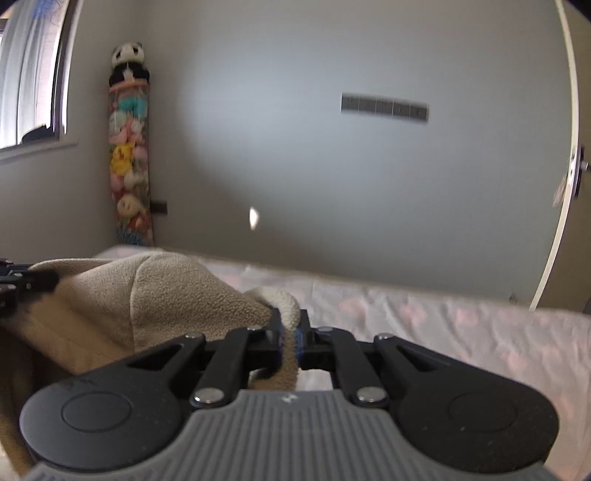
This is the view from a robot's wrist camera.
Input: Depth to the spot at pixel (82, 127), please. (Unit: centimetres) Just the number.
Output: 116.2
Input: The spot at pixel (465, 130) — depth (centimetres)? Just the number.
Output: 107.5
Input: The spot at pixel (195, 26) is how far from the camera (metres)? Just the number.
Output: 1.179
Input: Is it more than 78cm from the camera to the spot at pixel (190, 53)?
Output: yes
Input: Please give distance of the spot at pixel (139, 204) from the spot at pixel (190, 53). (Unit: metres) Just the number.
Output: 1.001
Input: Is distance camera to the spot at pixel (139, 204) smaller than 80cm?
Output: no
